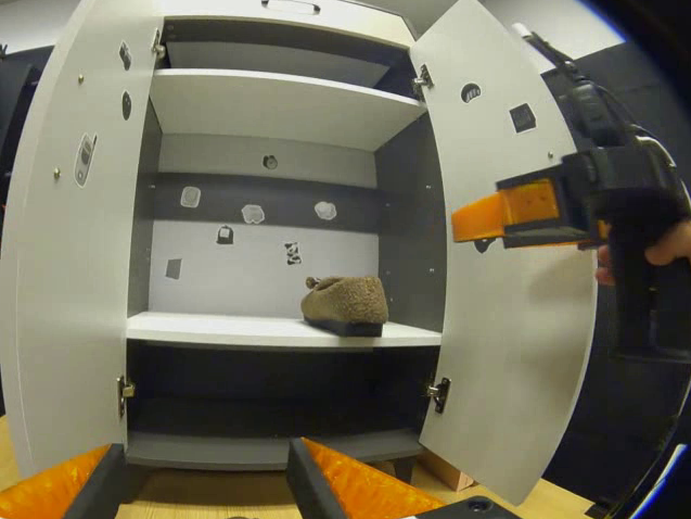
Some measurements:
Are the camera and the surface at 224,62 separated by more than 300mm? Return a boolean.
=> true
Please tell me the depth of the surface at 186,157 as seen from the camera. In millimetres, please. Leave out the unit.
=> 658
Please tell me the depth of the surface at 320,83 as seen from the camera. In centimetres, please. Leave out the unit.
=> 52.4
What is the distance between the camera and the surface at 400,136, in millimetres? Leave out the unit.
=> 705
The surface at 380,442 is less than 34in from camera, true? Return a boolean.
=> true
